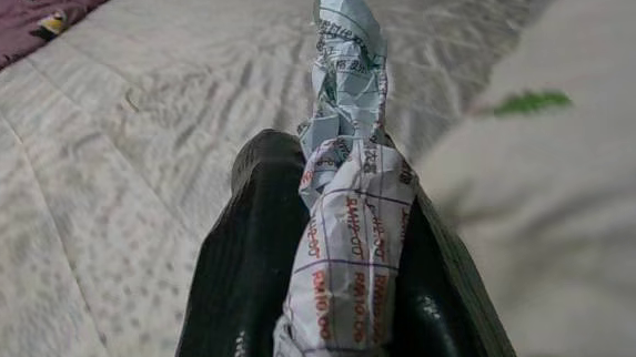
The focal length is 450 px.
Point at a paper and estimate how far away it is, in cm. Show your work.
Pixel: (359, 184)
Edges: (301, 183), (414, 196)
Span in pixels = sqrt((414 - 301)^2 + (196 - 183)^2) = 114 px
Physical span ≈ 1.6 cm
Depth = focal length * physical span / span in pixels = 450 * 1.6 / 114 = 6.3 cm
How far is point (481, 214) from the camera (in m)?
0.235
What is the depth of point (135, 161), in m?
0.521
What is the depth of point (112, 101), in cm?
68.0
